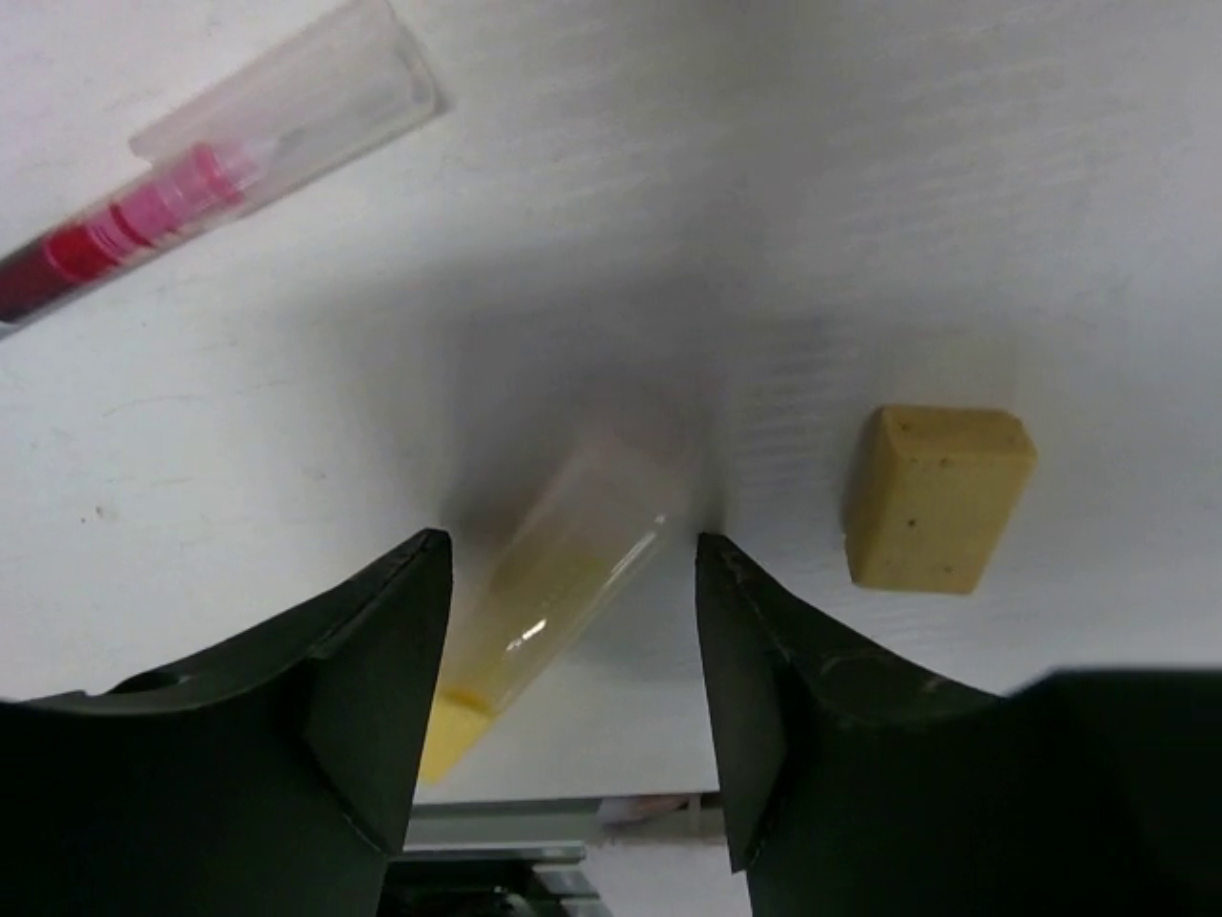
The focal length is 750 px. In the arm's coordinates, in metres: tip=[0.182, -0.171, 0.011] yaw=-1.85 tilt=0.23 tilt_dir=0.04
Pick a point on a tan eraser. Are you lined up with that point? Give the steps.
Tan eraser: at (940, 497)
Where the gripper would land: (569, 550)
Gap right in the picture ≈ 0.063 m
Gap up in the picture ≈ 0.026 m
Picture right, in the arm's axes = (cos(yaw), sin(yaw)) = (cos(-1.85), sin(-1.85)) = (-0.276, -0.961)
Picture up, in the arm's axes = (-sin(yaw), cos(yaw)) = (0.961, -0.276)
Move = gap right × picture right + gap up × picture up = 0.063 × (-0.276, -0.961) + 0.026 × (0.961, -0.276) = (0.008, -0.068) m
Goal = tip + move = (0.182, -0.171) + (0.008, -0.068) = (0.190, -0.239) m
Distance to move = √(0.008² + (-0.068)²) = 0.068 m
Lined up (within 0.02 m)? 0.068 ≥ 0.02, so no
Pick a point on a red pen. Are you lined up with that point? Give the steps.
Red pen: at (182, 182)
Where the gripper would land: (569, 550)
Gap right in the picture ≈ -0.054 m
Gap up in the picture ≈ 0.072 m
Picture right, in the arm's axes = (cos(yaw), sin(yaw)) = (cos(-1.85), sin(-1.85)) = (-0.276, -0.961)
Picture up, in the arm's axes = (-sin(yaw), cos(yaw)) = (0.961, -0.276)
Move = gap right × picture right + gap up × picture up = -0.054 × (-0.276, -0.961) + 0.072 × (0.961, -0.276) = (0.084, 0.032) m
Goal = tip + move = (0.182, -0.171) + (0.084, 0.032) = (0.266, -0.139) m
Distance to move = √(0.084² + 0.032²) = 0.090 m
Lined up (within 0.02 m)? 0.090 ≥ 0.02, so no
